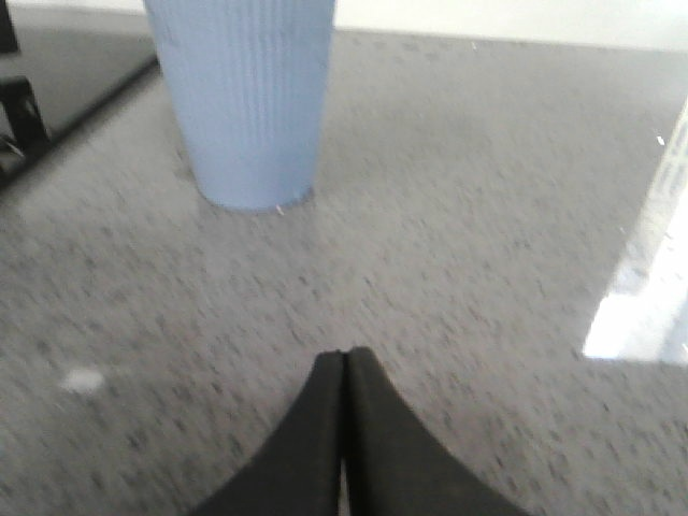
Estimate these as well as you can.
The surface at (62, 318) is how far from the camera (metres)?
Approximately 0.183 metres.

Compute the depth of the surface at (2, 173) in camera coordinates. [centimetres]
It's about 25.5 centimetres away.

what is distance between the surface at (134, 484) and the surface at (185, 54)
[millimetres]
Close to 144 millimetres.

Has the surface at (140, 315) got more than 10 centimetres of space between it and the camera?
yes

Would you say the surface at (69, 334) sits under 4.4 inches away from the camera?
no

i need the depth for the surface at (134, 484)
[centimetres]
Close to 13.7 centimetres.

